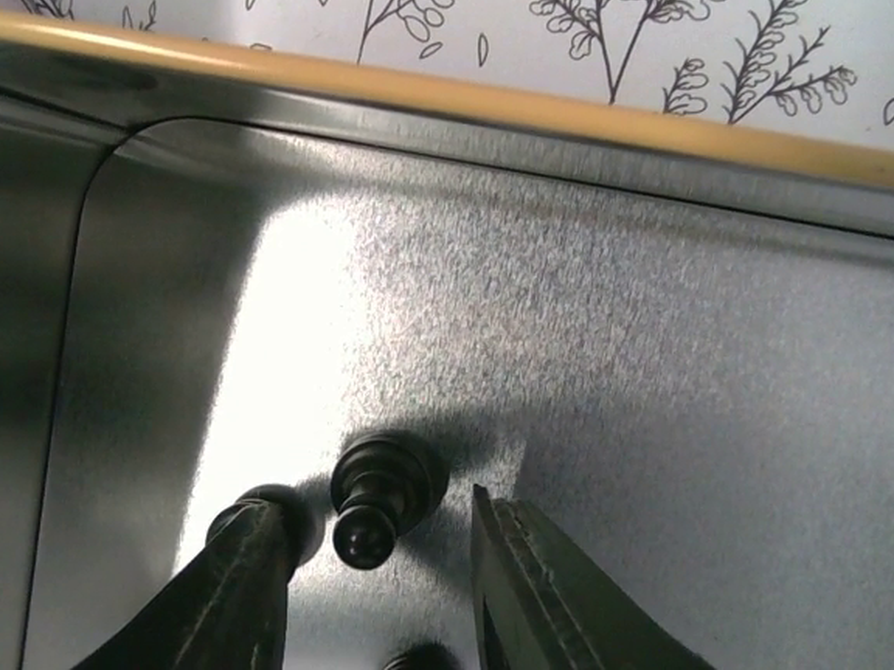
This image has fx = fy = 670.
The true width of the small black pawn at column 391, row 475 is 1.5 cm.
